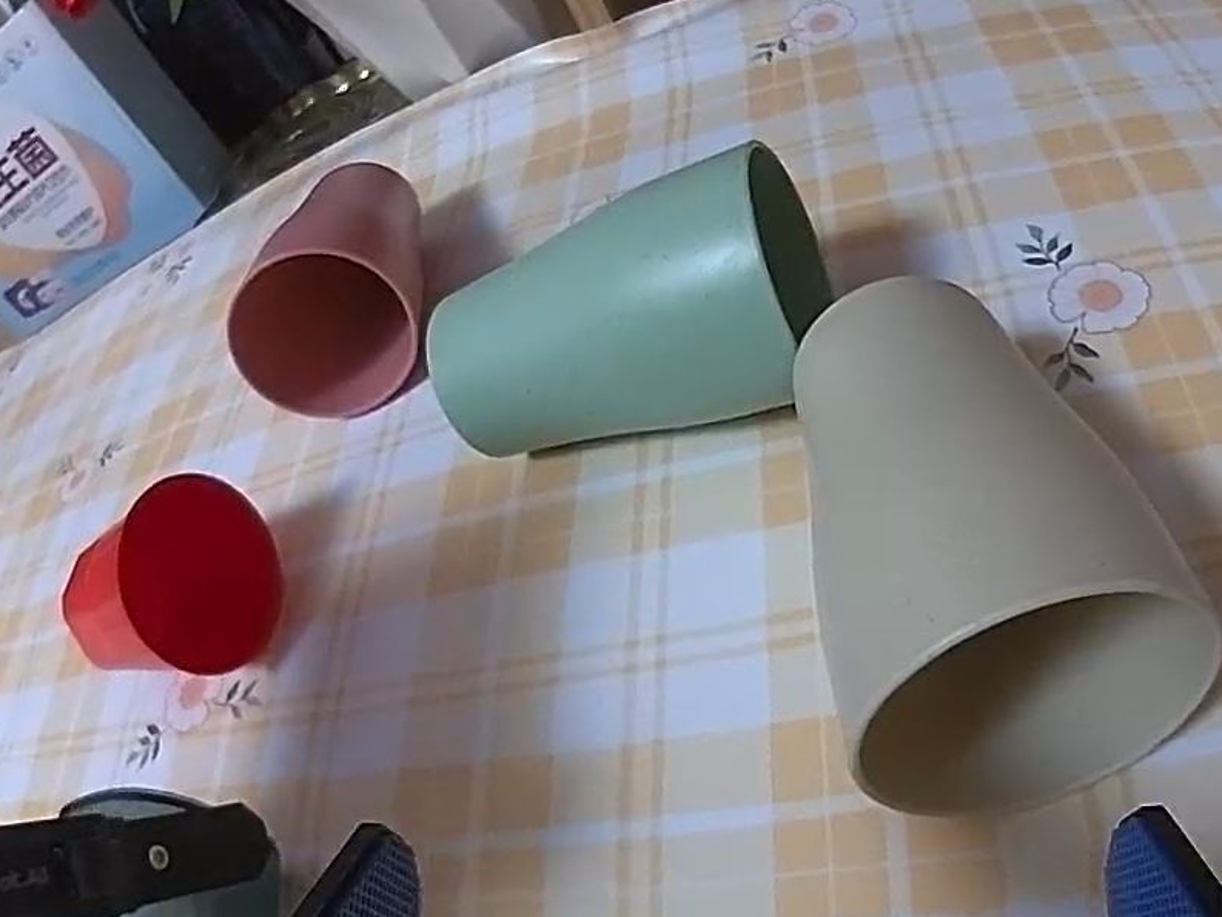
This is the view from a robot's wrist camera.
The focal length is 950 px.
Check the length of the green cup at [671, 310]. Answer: Maybe 11.4cm.
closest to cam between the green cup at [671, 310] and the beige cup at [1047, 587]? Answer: The beige cup, I think.
